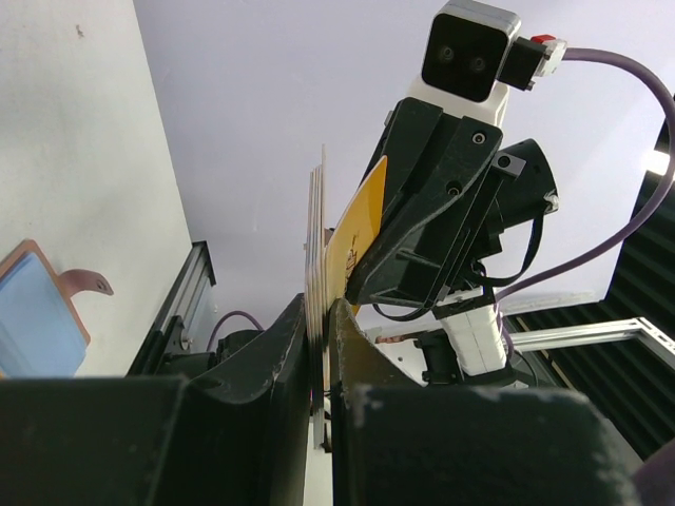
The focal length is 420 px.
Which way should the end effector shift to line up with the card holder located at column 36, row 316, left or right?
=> Left
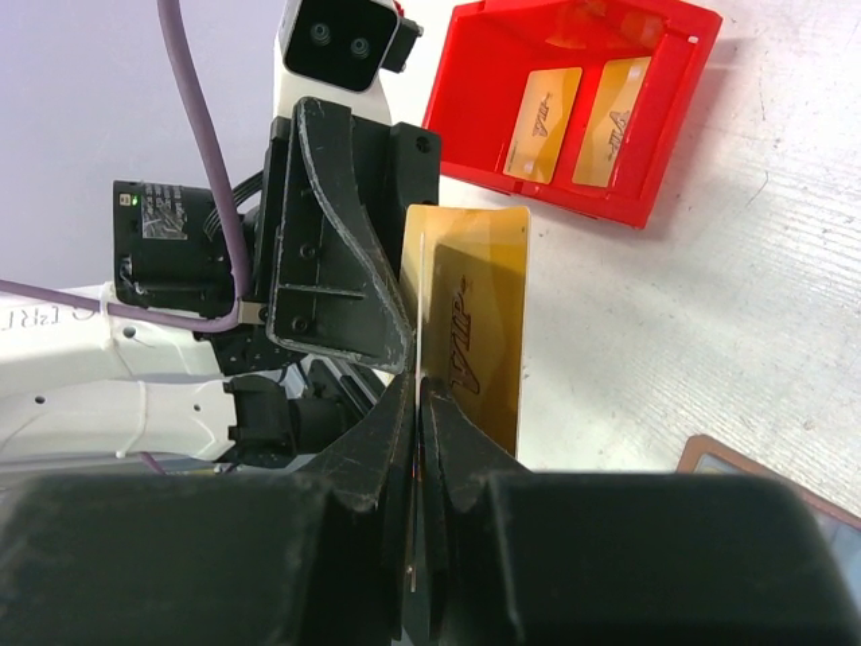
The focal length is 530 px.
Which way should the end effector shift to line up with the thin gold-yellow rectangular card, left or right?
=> Right
